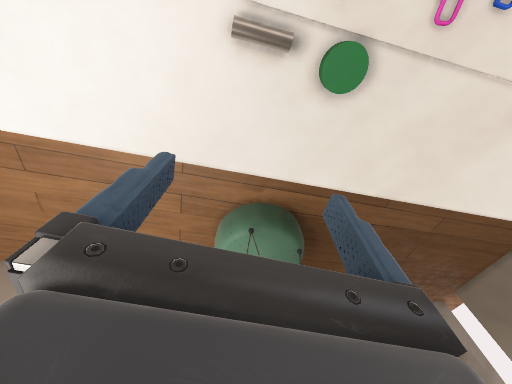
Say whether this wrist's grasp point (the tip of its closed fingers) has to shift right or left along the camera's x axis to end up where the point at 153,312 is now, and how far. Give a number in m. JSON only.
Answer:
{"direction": "left", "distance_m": 0.021}

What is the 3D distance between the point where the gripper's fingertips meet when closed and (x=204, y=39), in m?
0.15

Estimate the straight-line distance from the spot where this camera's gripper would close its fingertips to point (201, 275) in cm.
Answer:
10.1

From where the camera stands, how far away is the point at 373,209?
1.32 meters

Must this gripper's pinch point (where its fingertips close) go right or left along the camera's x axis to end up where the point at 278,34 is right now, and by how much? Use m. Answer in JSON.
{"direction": "right", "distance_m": 0.020}

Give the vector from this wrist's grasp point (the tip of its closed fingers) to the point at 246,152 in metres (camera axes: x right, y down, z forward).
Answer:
(-0.010, -0.044, 0.109)

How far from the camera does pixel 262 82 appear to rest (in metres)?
0.22

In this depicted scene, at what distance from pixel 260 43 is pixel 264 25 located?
0.51 inches

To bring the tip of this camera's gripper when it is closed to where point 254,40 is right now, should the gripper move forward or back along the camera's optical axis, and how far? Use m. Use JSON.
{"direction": "forward", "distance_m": 0.033}

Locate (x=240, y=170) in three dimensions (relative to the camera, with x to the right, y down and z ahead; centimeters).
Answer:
(-2.0, -2.8, 27.6)

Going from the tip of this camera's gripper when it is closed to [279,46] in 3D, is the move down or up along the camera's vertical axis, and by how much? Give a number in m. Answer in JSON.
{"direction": "up", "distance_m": 0.123}

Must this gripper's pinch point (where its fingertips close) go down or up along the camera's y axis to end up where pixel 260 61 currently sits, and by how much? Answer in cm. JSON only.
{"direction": "up", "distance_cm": 12.1}

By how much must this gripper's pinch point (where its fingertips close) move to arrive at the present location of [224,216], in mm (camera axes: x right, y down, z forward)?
(-190, 152, 1151)

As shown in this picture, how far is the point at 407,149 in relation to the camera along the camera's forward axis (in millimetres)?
267

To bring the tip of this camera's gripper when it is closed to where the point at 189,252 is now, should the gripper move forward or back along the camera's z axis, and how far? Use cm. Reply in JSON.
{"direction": "back", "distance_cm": 9.2}

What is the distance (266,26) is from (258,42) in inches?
0.51

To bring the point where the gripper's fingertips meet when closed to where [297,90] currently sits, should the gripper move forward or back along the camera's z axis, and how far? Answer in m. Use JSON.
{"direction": "forward", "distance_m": 0.070}

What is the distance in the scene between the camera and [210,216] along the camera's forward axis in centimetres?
129.9

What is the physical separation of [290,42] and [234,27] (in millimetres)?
49

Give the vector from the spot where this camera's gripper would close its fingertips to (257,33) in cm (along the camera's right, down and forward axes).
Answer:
(0.2, -13.0, 2.9)
